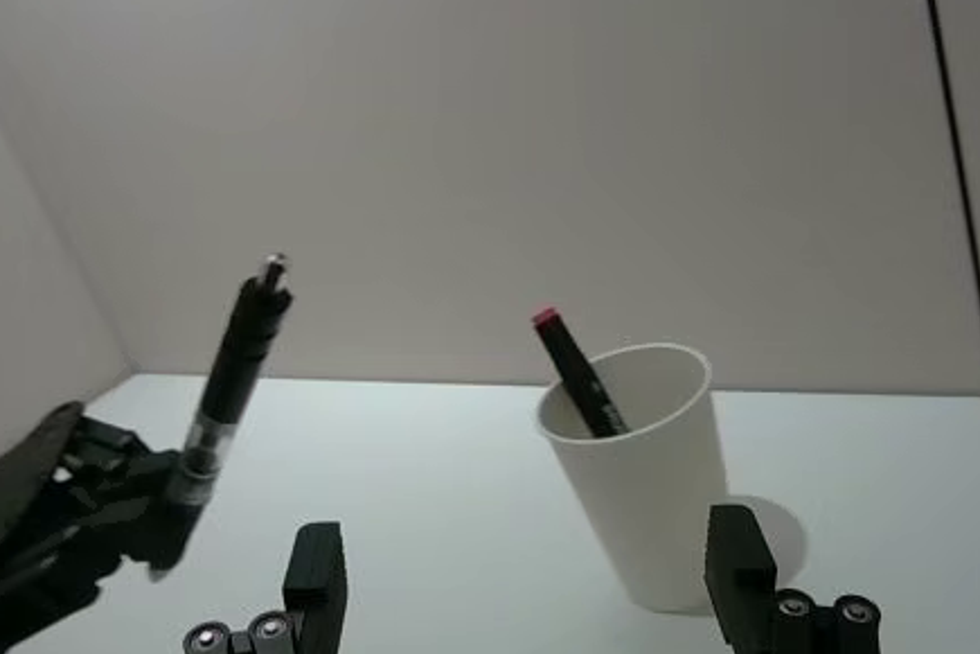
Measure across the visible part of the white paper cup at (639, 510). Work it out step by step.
True size ≈ 13.1 cm
Endpoints: (617, 351), (654, 610)
Size in pixels = √((654 - 617)² + (610 - 351)²) = 262 px
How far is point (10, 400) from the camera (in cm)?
93.3
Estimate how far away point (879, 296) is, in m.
0.521
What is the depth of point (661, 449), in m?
0.395
